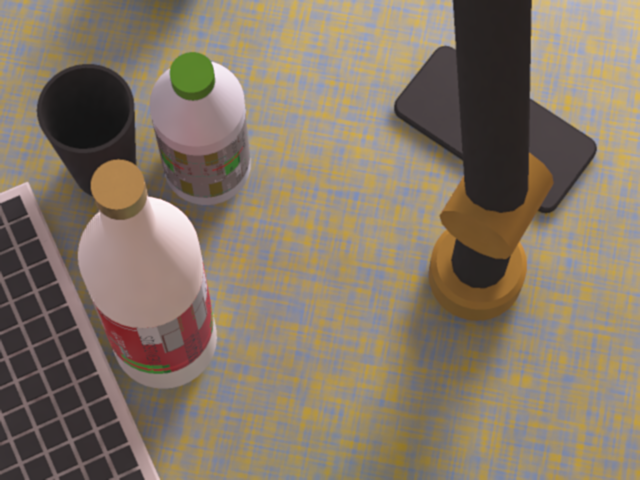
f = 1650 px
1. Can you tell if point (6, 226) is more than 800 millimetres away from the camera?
yes
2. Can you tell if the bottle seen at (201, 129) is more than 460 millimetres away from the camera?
yes
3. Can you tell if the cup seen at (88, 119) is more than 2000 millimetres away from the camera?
no
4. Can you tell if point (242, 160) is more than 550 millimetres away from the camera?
yes
